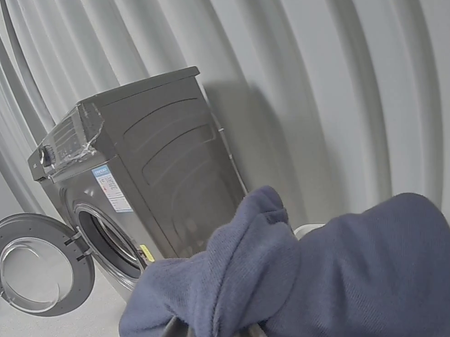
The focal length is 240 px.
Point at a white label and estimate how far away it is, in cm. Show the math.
Pixel: (102, 174)
Edges: (98, 167), (124, 212)
Span in the image = √((124 − 98)² + (212 − 167)²) = 52 px
Real span ≈ 10.9 cm
Depth = focal length × real span ÷ span in the image = 240 × 10.9 ÷ 52 = 50.3 cm
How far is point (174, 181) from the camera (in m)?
0.559
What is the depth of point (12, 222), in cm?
70.0
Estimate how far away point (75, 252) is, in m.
0.798
